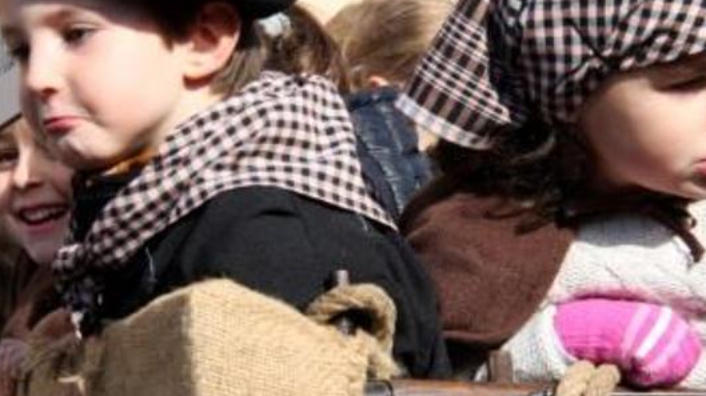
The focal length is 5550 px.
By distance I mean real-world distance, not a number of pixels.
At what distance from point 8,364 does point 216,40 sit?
16.4 inches

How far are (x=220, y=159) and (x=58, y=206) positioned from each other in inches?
92.7

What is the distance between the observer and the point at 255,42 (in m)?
5.50

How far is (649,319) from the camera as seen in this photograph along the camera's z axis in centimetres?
523

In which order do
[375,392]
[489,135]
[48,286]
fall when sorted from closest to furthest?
[375,392] → [489,135] → [48,286]

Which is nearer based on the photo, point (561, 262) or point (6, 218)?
point (561, 262)

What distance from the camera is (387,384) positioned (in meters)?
4.68

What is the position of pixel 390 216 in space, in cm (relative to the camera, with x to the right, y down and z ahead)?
(4, 2, 540)

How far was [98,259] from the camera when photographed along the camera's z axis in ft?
17.1

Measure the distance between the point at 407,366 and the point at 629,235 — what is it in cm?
38

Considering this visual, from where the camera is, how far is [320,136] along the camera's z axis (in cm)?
516

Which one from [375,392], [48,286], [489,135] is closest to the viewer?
[375,392]

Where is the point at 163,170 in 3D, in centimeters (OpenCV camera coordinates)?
(-17, -3, 510)

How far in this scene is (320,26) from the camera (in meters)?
7.15

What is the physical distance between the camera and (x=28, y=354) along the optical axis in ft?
17.9

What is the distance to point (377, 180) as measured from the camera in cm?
587

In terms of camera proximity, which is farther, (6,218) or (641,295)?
(6,218)

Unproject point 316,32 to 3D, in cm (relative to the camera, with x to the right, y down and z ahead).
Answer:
(-5, -21, 701)

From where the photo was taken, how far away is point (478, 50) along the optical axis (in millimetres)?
5554

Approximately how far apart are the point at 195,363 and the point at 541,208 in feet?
3.27

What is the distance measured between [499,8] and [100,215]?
536 mm

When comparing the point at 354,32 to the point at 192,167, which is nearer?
the point at 192,167

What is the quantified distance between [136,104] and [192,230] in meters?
0.29
